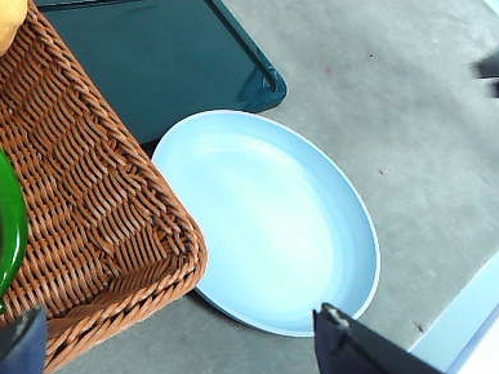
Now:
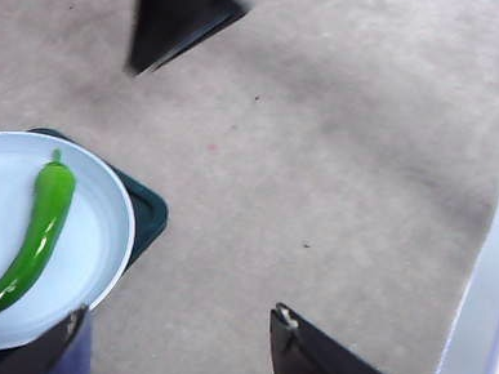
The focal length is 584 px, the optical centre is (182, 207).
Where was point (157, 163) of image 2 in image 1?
[283, 60]
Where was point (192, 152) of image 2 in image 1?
[312, 67]
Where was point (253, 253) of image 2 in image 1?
[340, 157]
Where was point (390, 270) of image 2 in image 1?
[438, 220]
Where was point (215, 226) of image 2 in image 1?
[316, 125]
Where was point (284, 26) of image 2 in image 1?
[405, 18]
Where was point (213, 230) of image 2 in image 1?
[314, 127]
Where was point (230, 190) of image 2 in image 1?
[334, 107]
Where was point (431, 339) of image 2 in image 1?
[455, 278]
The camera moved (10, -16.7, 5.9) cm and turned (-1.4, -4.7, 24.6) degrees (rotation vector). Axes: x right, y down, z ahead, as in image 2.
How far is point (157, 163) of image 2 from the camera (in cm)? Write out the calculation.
Same point in image 1: (283, 60)
Lens distortion: small
With the camera's turn undone = (283, 60) rotated by (1.4, 4.7, -24.6) degrees = (257, 4)
Shift in y = 4 - 163 = -159 px
Pixels from centre = 4 - 207 = -203 px
Depth = (focal length * move down - pixels from centre * move ahead) / shift = (584 * (-16.7) - (-203) * 5.9) / (-159) = (-9752.8 - (-1197.7)) / (-159) = -8555.1 / (-159) = 53.8 cm
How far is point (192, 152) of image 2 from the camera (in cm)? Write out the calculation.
Same point in image 1: (312, 67)
Lens distortion: small
With the camera's turn undone = (312, 67) rotated by (1.4, 4.7, -24.6) degrees = (287, -3)
Shift in y = -3 - 152 = -155 px
Pixels from centre = -3 - 207 = -210 px
Depth = (focal length * move down - pixels from centre * move ahead) / shift = (584 * (-16.7) - (-210) * 5.9) / (-155) = (-9752.8 - (-1239)) / (-155) = -8513.8 / (-155) = 54.9 cm
